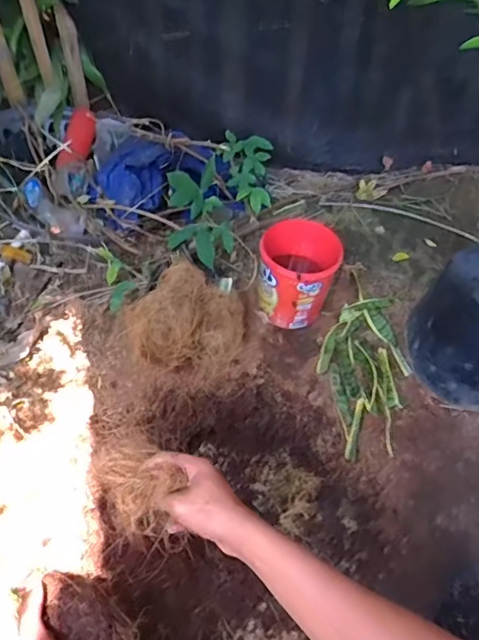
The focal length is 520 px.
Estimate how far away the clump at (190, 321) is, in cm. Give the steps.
Edges: (120, 314), (246, 314)
True size ≈ 22.4 cm
Size in the image = 246 - 120 = 126 px
Distance = focal length × true size / size in the image = 520 × 22.4 / 126 = 92.4 cm
